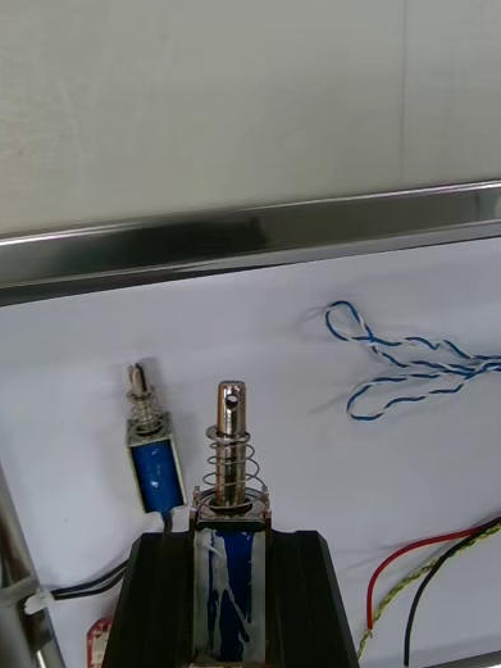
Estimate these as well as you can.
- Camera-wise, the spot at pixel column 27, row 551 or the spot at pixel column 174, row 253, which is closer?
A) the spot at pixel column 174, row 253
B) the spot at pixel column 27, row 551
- A
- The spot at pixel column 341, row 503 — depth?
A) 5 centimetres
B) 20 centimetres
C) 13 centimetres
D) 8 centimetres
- B
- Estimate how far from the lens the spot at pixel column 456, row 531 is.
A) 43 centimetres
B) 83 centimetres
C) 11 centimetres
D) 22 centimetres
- D
